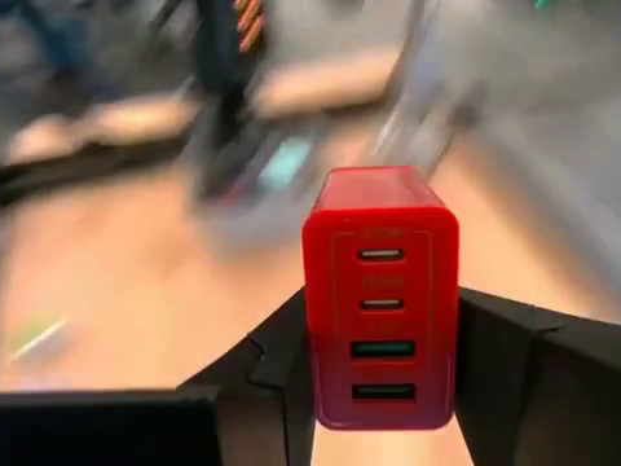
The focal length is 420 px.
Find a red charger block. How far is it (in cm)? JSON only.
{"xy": [381, 233], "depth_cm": 7.4}
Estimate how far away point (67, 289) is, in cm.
53.8
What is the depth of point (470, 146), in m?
0.779
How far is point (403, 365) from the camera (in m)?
0.081
